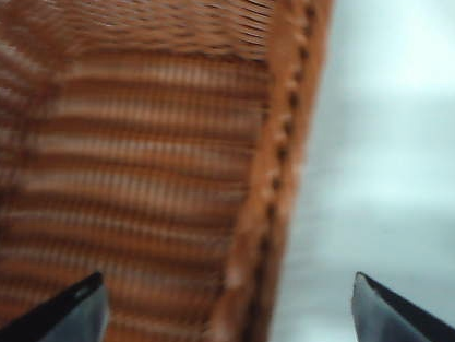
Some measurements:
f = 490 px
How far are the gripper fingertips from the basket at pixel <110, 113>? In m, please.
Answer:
0.184
